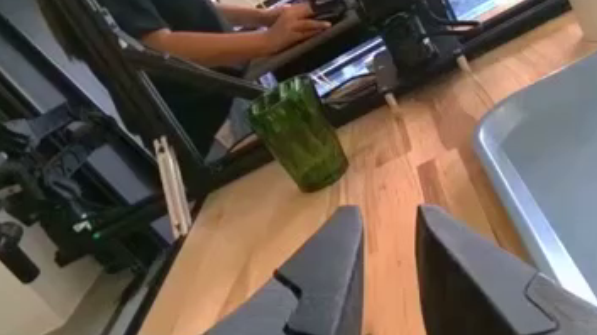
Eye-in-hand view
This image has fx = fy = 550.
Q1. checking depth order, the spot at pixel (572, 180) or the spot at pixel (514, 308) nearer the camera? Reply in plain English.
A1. When the spot at pixel (572, 180) and the spot at pixel (514, 308) are compared by distance to the camera, the closer is the spot at pixel (514, 308).

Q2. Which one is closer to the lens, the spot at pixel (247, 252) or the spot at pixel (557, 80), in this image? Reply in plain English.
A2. Between the spot at pixel (247, 252) and the spot at pixel (557, 80), the one more in the foreground is the spot at pixel (557, 80).

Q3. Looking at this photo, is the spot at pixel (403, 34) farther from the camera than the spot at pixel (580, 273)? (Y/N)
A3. Y.

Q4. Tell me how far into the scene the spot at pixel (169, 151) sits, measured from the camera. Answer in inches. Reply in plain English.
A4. The z-distance from the camera to the spot at pixel (169, 151) is 30.8 inches.

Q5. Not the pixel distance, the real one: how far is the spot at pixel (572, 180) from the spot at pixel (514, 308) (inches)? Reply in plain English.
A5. The spot at pixel (572, 180) and the spot at pixel (514, 308) are 14.6 inches apart.

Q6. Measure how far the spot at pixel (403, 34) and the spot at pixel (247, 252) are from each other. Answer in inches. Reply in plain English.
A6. From the spot at pixel (403, 34) to the spot at pixel (247, 252) it is 13.5 inches.

